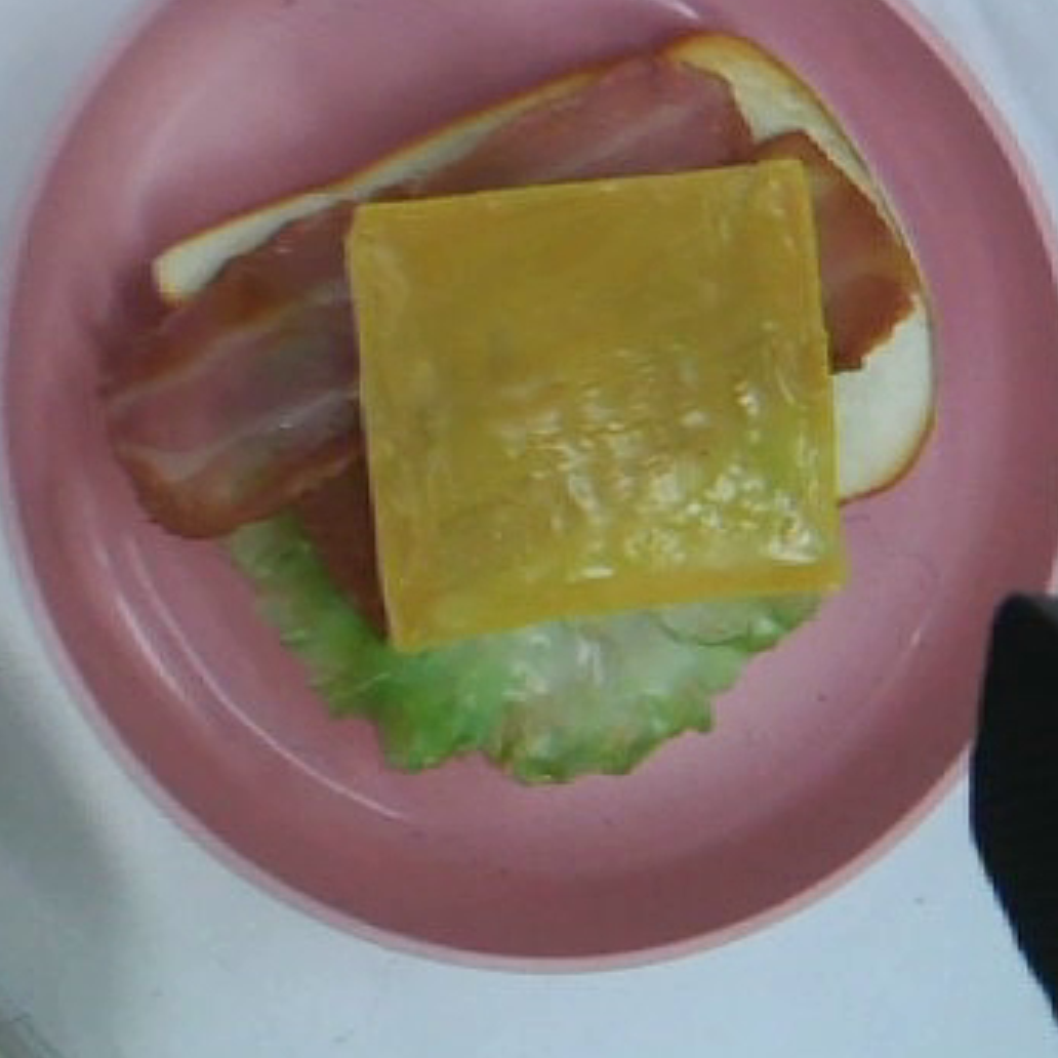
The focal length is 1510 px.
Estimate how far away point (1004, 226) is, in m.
0.300
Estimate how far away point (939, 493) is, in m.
0.310
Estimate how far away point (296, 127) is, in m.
0.306
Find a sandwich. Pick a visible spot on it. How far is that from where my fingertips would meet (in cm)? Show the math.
Where the fingertips would meet: pixel (421, 712), depth: about 12.1 cm
Sandwich: pixel (527, 404), depth: about 27.9 cm
Ahead = object depth - fingertip depth = 27.9 - 12.1 = 15.8 cm
Right of the fingertips: about 2.0 cm
Down from the fingertips: about -1.5 cm
Distance = sqrt(ahead^2 + right^2 + down^2) = sqrt(15.8^2 + 2.0^2 + (-1.5)^2) = 16.0 cm
